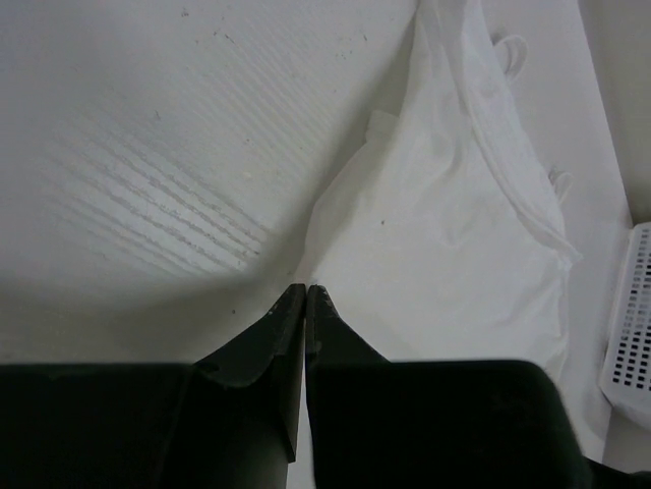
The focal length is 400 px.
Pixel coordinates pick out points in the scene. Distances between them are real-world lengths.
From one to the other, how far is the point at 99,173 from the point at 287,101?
0.253 feet

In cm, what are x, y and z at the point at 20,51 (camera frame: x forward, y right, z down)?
(10.1, -7.6, -5.1)

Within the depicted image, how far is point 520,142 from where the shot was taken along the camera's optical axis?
11.73 inches

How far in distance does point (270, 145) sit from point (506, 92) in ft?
0.659

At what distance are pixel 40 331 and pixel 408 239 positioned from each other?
0.568 ft

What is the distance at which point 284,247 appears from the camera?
0.537 feet

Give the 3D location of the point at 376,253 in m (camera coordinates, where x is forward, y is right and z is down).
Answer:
(0.205, 0.030, 0.002)

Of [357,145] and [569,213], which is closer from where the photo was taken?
[357,145]

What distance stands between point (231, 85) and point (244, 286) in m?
0.074

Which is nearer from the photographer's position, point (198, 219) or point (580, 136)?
point (198, 219)

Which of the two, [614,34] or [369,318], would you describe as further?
[614,34]

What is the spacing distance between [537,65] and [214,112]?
0.307 metres

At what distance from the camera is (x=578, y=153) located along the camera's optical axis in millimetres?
423

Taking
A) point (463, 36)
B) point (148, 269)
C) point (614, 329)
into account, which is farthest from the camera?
point (614, 329)

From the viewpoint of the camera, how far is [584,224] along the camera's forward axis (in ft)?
1.511

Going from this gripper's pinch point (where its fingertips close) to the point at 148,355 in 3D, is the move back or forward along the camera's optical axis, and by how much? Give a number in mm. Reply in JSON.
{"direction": "back", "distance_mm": 20}

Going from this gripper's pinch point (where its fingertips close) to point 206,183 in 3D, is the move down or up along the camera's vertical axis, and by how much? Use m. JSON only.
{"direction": "up", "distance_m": 0.040}

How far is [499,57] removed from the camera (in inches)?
10.77

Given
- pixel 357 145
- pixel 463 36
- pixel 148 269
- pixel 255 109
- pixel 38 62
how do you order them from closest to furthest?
pixel 38 62, pixel 148 269, pixel 255 109, pixel 357 145, pixel 463 36

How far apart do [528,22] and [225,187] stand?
0.989 feet

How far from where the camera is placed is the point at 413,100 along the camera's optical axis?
0.214 meters

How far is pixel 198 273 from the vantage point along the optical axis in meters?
0.139

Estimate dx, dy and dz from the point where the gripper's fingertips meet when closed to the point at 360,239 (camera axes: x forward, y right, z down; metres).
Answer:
(0.046, 0.026, -0.022)

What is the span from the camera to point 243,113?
5.73 inches

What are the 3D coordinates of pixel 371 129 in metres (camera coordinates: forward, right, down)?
(0.194, 0.026, -0.059)

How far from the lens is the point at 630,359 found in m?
0.552

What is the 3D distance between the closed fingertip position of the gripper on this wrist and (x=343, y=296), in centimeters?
4.6
